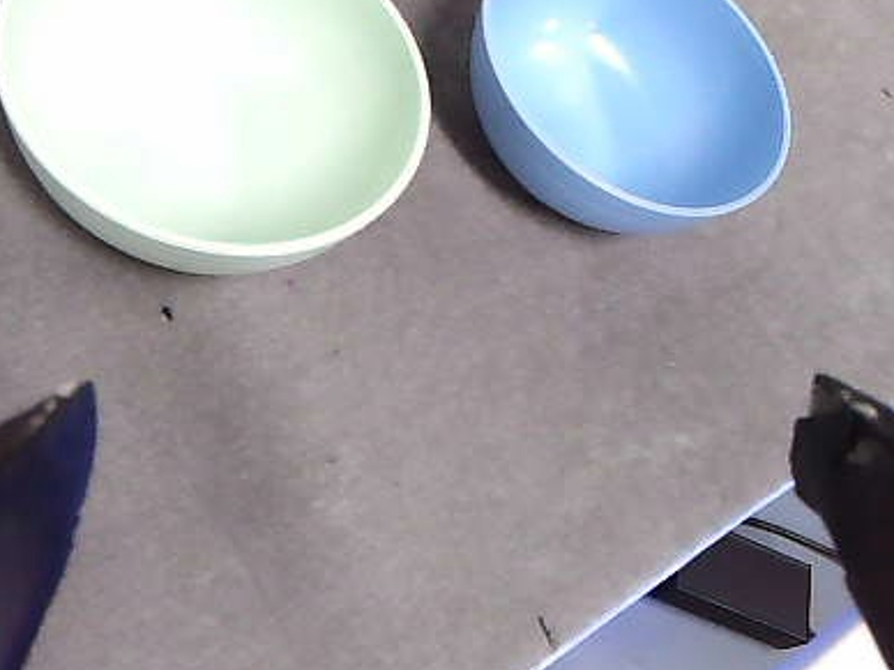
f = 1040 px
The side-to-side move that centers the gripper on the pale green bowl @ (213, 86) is 8.7 cm to the left.
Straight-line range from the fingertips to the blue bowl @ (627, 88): 34.4 cm.
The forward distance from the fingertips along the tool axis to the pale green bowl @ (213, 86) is 25.4 cm.
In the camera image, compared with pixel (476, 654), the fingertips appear higher.
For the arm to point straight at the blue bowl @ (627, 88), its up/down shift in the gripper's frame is 4.1 cm down.
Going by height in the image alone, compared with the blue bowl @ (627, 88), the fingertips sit lower.
